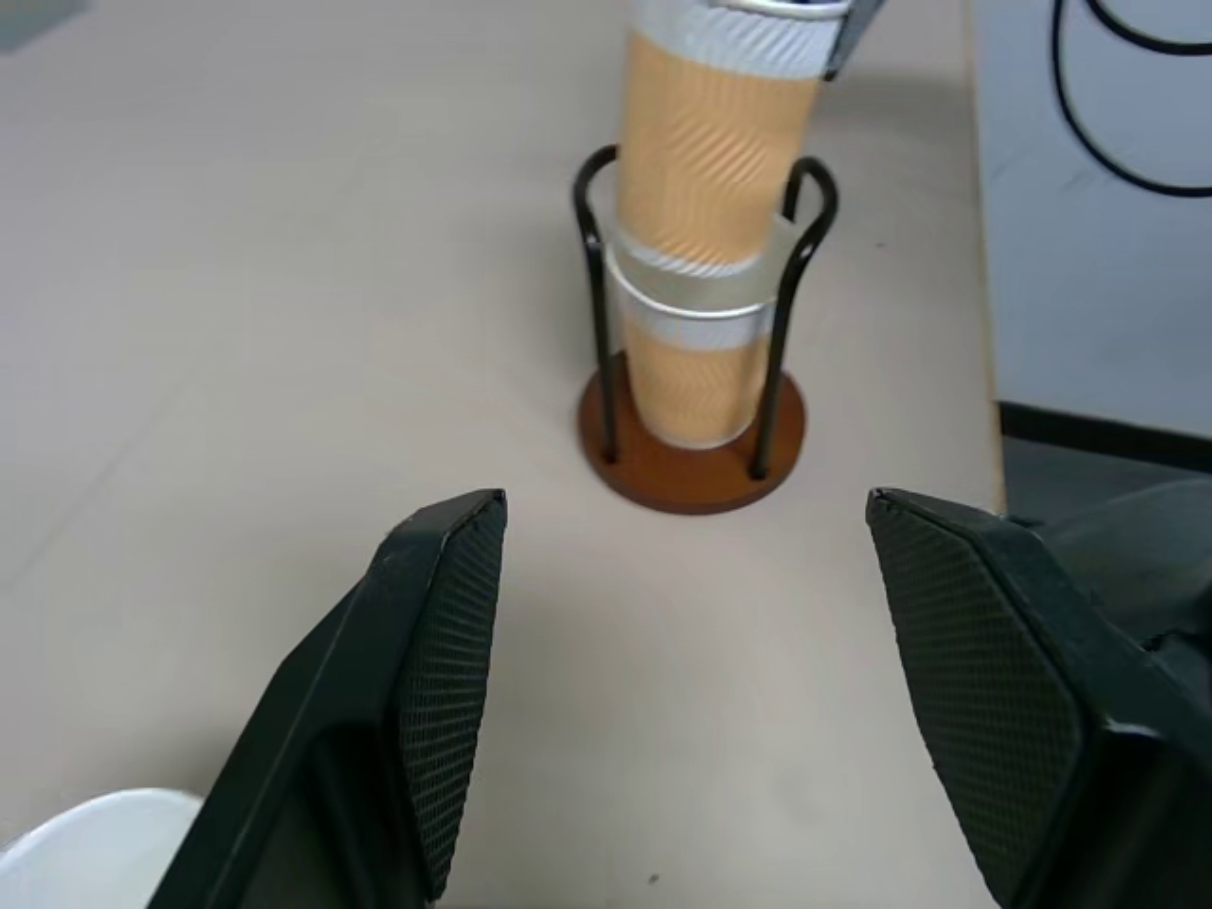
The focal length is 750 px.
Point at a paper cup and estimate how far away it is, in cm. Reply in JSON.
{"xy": [722, 80], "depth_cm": 19.6}
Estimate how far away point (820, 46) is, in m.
0.19
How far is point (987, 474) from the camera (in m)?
0.31
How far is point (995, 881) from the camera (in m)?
0.07
